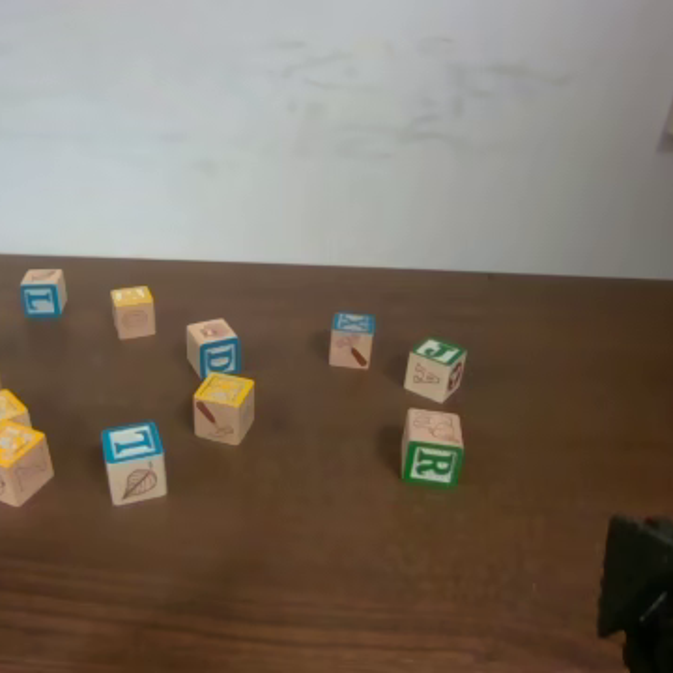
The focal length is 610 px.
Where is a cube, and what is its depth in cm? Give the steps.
Location: (133, 447)
Edge pixels: (128, 424), (141, 500)
Size in the image = √((141 − 128)² + (500 − 424)²) = 77 px
Physical size ≈ 4.2 cm
Depth = focal length × physical size ÷ size in the image = 610 × 4.2 ÷ 77 = 33.3 cm
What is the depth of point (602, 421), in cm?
40.4
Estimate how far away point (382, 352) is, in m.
0.477
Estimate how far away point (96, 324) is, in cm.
51.0
